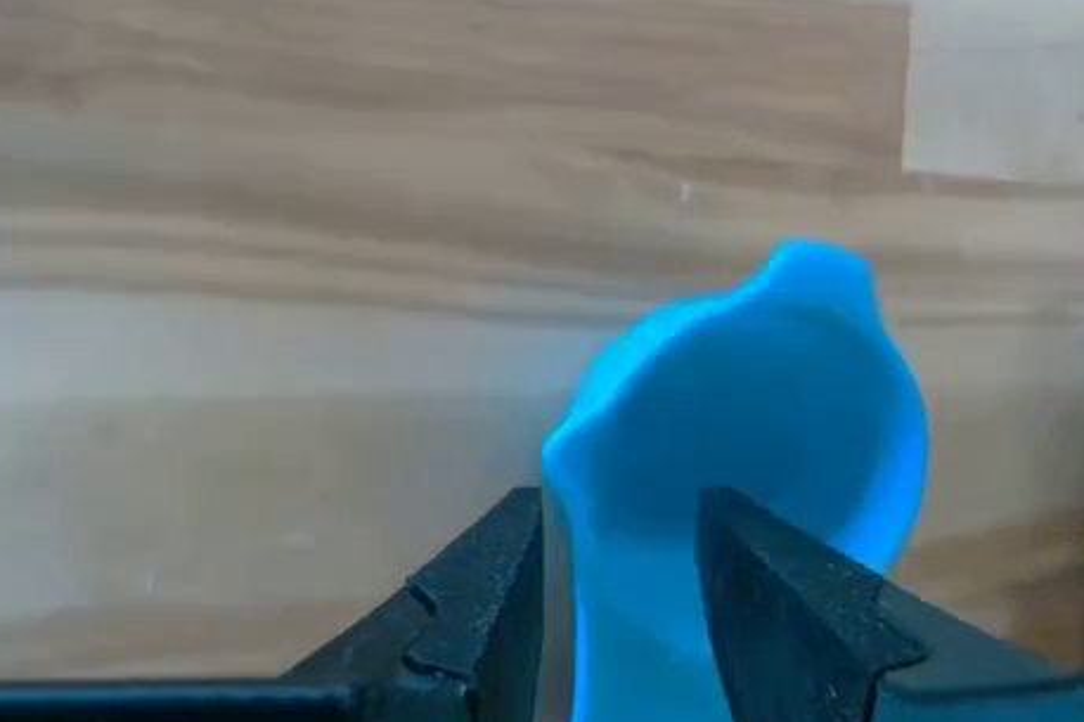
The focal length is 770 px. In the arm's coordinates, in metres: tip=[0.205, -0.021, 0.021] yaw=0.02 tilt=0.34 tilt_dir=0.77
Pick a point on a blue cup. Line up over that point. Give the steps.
Blue cup: at (749, 394)
Where the gripper would land: (609, 499)
Error right in the picture ≈ 0.022 m
Error up in the picture ≈ 0.016 m
Picture right, in the arm's axes = (cos(yaw), sin(yaw)) = (cos(0.02), sin(0.02)) = (1.000, 0.020)
Picture up, in the arm's axes = (-sin(yaw), cos(yaw)) = (-0.020, 1.000)
Move = error right × picture right + error up × picture up = 0.022 × (1.000, 0.020) + 0.016 × (-0.020, 1.000) = (0.022, 0.016) m
New position = tip + move = (0.205, -0.021) + (0.022, 0.016) = (0.227, -0.005) m
Distance to move = √(0.022² + 0.016²) = 0.027 m
Lined up already (within 0.02 m)? 0.027 ≥ 0.02, so no
